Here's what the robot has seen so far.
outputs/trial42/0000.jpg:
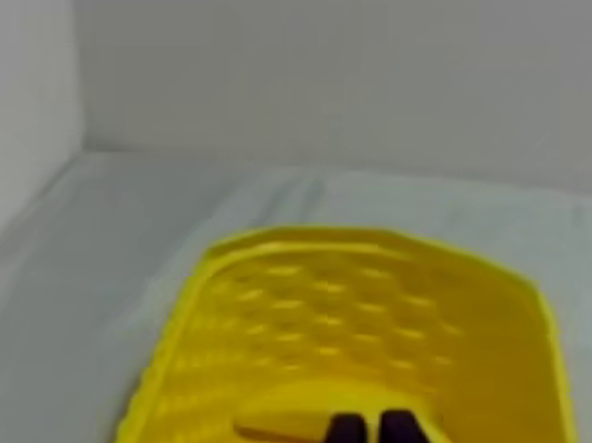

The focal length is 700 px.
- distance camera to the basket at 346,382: 0.434 m
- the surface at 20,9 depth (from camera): 0.609 m
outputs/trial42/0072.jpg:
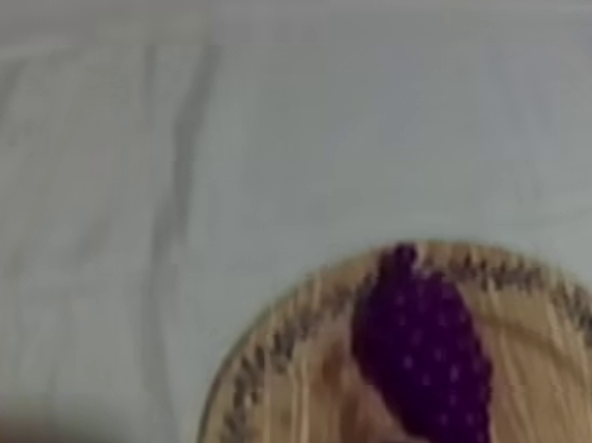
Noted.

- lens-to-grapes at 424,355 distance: 0.444 m
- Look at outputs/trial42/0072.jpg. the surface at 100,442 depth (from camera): 0.436 m
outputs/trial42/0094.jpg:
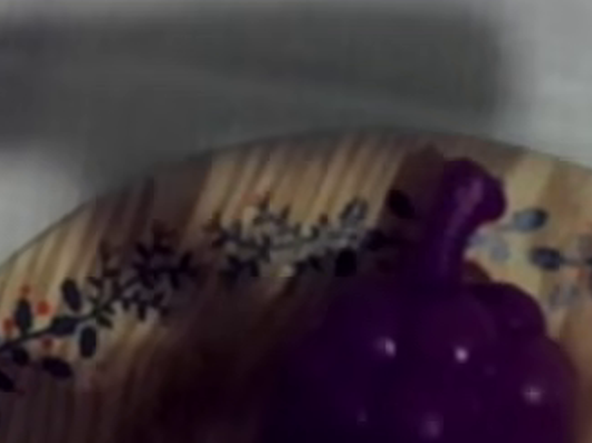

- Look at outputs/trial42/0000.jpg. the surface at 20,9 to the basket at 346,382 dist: 0.458 m
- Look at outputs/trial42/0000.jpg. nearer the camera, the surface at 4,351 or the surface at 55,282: the surface at 4,351
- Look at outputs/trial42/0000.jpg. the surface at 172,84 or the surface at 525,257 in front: the surface at 525,257
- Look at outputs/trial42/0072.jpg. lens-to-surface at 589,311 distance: 0.487 m
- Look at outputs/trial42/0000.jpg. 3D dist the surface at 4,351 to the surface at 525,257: 0.440 m
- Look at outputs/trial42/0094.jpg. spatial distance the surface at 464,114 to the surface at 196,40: 0.074 m
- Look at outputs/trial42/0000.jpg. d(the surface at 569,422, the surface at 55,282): 0.426 m
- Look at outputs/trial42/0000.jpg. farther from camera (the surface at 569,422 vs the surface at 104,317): the surface at 104,317
